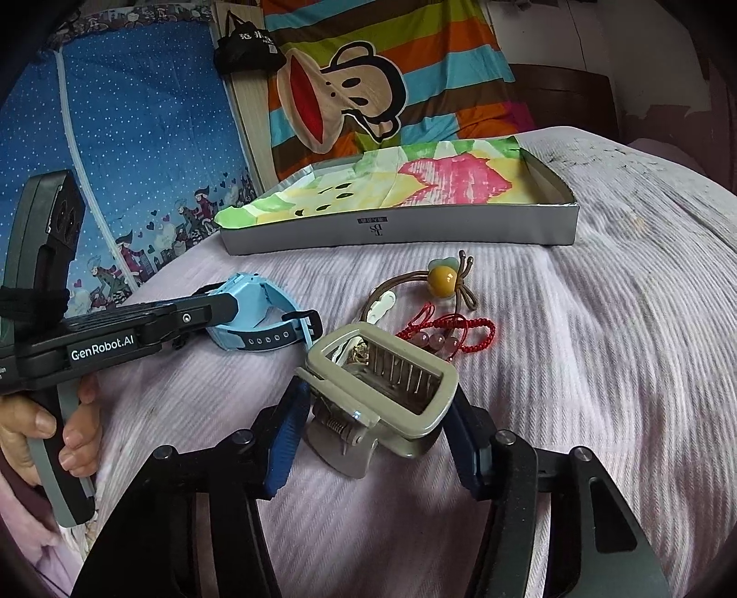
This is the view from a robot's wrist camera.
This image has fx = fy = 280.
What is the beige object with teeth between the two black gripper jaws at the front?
A hair claw clip
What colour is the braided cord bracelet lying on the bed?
Red
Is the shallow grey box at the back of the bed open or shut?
Open
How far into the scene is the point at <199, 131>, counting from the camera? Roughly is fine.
Roughly 78 cm.
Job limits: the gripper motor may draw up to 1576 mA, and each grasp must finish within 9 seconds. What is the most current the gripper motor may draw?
1576 mA
